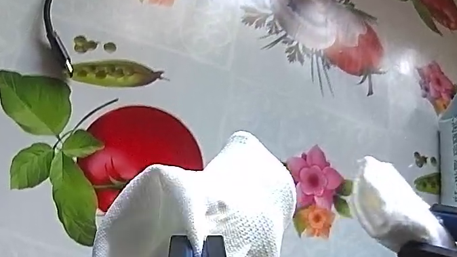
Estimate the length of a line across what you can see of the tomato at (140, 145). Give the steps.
Physical size ~ 6.3 cm
Endpoints: (83, 171), (186, 126)
Size in the image = sqrt((186 - 83)**2 + (171 - 126)**2) = 112 px
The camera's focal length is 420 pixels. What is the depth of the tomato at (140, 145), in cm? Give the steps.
Depth = focal length * physical size / size in the image = 420 * 6.3 / 112 = 23.6 cm
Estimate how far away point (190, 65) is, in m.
0.25
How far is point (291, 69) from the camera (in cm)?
27.3
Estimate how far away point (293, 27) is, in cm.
28.8
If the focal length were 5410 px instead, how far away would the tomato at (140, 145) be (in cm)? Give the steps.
Depth = focal length * physical size / size in the image = 5410 * 6.3 / 112 = 304.3 cm
